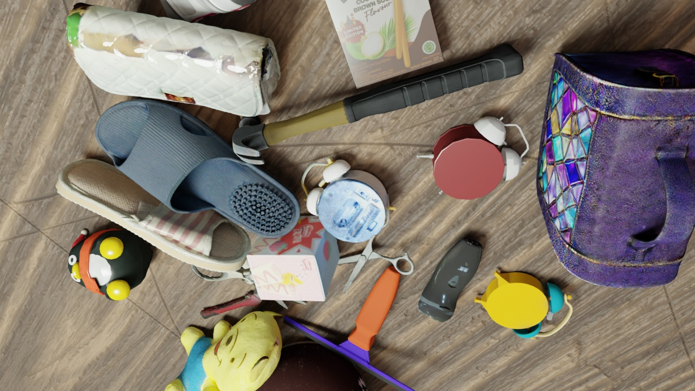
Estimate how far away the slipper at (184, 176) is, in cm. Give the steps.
Edge pixels: (112, 106), (283, 235)
Actual size parallel to the image plane ≈ 25.4 cm
Size in the image = √((283 − 112)² + (235 − 106)²) = 214 px
Focal length ≈ 500 px
Depth = focal length × actual size / size in the image = 500 × 25.4 / 214 = 59.3 cm
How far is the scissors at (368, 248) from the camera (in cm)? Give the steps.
Edge pixels: (343, 289), (414, 269)
Actual size parallel to the image plane ≈ 10.3 cm
Size in the image = √((414 − 343)² + (289 − 269)²) = 74 px
Depth = focal length × actual size / size in the image = 500 × 10.3 / 74 = 69.6 cm
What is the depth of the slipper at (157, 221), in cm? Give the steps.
Edge pixels: (58, 174), (245, 259)
Actual size parallel to the image plane ≈ 26.8 cm
Size in the image = √((245 − 58)² + (259 − 174)²) = 205 px
Depth = focal length × actual size / size in the image = 500 × 26.8 / 205 = 65.4 cm
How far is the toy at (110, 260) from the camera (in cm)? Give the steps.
Edge pixels: (67, 259), (152, 259)
Actual size parallel to the image plane ≈ 12.2 cm
Size in the image = 152 − 67 = 85 px
Depth = focal length × actual size / size in the image = 500 × 12.2 / 85 = 71.8 cm
